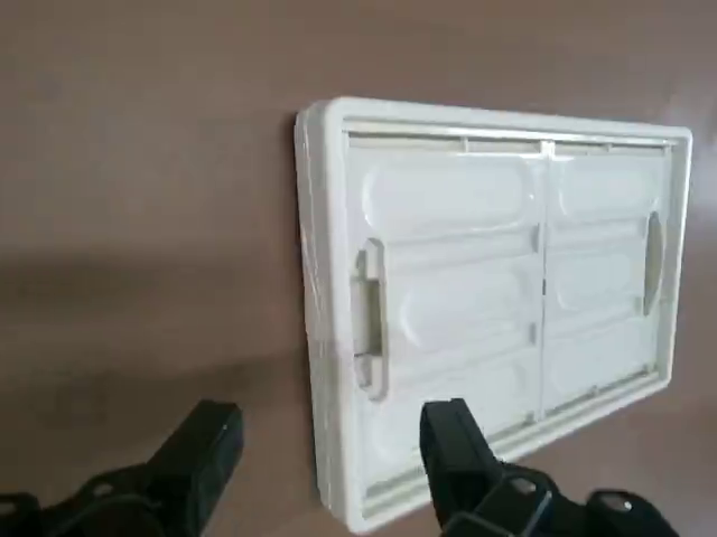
Q1. Now determine: point (210, 168) or the box located at (493, 291), which is farther from the camera?
1. the box located at (493, 291)
2. point (210, 168)
A1. 1.

Q2. Farther one, point (677, 19) or point (81, 371)?
1. point (81, 371)
2. point (677, 19)
A2. 2.

Q3. Distance between point (595, 84) and the box located at (493, 291) please
1. 256 millimetres
2. 137 millimetres
A3. 1.

